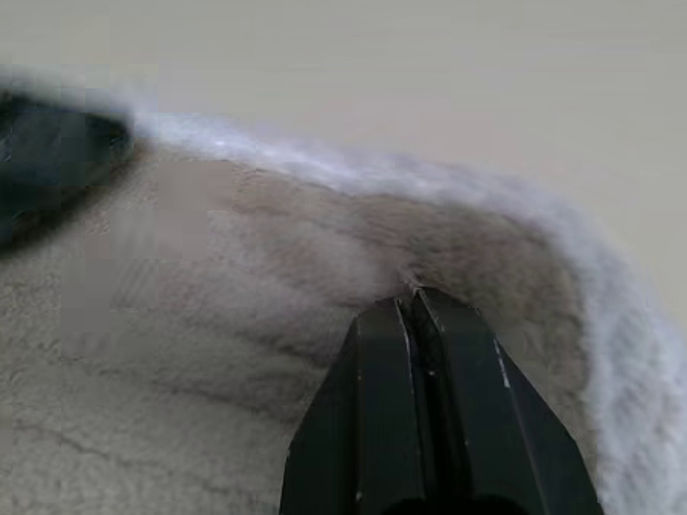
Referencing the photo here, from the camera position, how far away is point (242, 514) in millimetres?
74

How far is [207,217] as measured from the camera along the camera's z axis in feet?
0.342

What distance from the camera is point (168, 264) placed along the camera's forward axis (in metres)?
0.100

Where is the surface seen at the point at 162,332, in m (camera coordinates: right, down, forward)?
(-0.028, 0.012, 0.093)

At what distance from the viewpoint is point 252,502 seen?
7.5 cm

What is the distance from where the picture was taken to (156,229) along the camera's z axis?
4.05 inches

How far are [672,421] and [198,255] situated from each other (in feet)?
0.241

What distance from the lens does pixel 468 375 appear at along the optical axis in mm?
67

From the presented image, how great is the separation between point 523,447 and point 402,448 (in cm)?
1.2

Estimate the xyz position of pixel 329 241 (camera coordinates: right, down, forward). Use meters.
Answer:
(-0.002, -0.003, 0.101)

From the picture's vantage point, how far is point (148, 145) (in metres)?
0.109

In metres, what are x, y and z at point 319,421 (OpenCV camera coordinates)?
(-0.003, 0.018, 0.067)

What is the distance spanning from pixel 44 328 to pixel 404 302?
5.5 centimetres

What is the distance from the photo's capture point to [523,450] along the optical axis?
2.38 inches

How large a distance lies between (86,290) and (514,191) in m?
0.069

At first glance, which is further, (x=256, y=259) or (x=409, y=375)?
(x=256, y=259)

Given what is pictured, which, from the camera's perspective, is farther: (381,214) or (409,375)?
(381,214)

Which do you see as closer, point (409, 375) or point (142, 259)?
point (409, 375)

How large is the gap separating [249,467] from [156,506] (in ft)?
0.041

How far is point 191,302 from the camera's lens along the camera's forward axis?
9.7 cm
